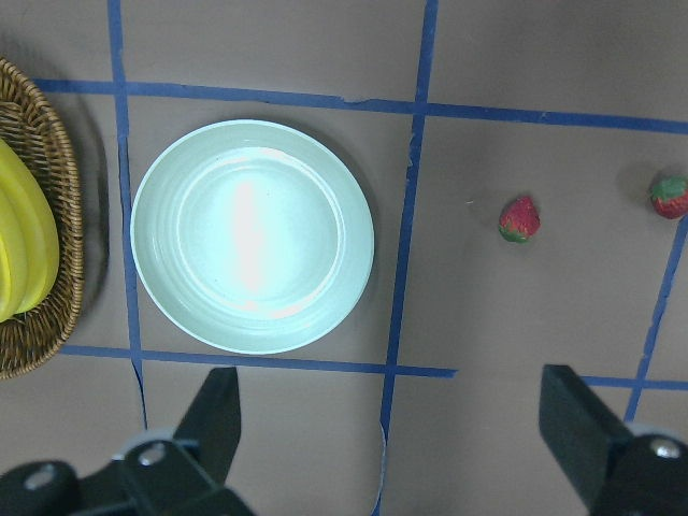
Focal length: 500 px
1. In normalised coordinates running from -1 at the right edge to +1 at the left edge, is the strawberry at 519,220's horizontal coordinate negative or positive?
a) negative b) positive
a
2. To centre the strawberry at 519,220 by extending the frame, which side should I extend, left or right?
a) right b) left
a
